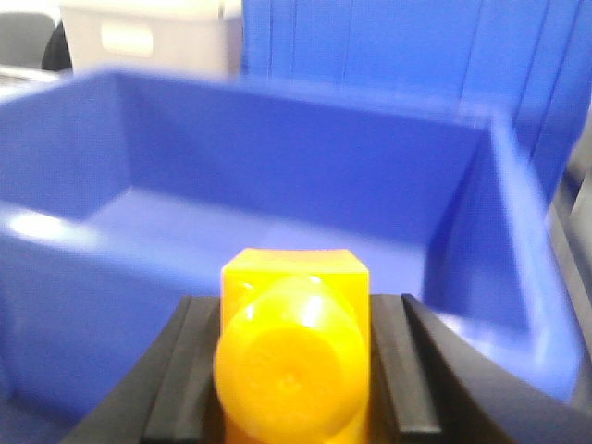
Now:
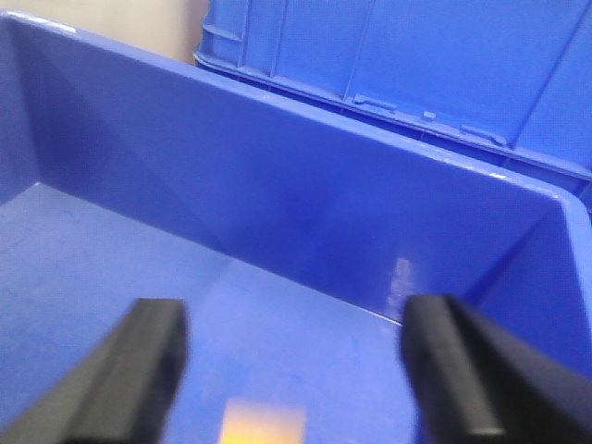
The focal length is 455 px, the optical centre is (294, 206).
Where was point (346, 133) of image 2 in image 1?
[343, 104]
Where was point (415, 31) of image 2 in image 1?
[381, 36]
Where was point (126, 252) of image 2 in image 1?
[199, 221]
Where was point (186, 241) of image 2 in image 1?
[240, 213]
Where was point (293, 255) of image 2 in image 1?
[320, 207]
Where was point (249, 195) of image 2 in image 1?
[283, 164]
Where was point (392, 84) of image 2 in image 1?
[372, 74]
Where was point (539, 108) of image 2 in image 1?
[474, 73]
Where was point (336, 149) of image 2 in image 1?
[338, 117]
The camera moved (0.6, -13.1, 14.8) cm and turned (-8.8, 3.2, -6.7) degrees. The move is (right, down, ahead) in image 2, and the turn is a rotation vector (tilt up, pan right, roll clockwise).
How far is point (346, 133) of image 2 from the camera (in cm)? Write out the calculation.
Same point in image 1: (343, 104)
Lens distortion: small
Without the rotation = (343, 104) rotated by (8.8, -3.2, 6.7) degrees = (335, 34)
Disparity in y = 34 - 133 = -99 px
Pixels from centre = 34 - 206 = -172 px
Depth = (focal length * move down - pixels from centre * move ahead) / disparity = (455 * (-13.1) - (-172) * 14.8) / (-99) = (-5960.5 - (-2545.6)) / (-99) = -3414.9 / (-99) = 34.5 cm
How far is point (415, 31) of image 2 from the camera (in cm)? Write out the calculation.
Same point in image 1: (381, 36)
Lens distortion: small
Without the rotation = (381, 36) rotated by (8.8, -3.2, 6.7) degrees = (385, -36)
Disparity in y = -36 - 31 = -67 px
Pixels from centre = -36 - 206 = -242 px
Depth = (focal length * move down - pixels from centre * move ahead) / disparity = (455 * (-13.1) - (-242) * 14.8) / (-67) = (-5960.5 - (-3581.6)) / (-67) = -2378.9 / (-67) = 35.5 cm
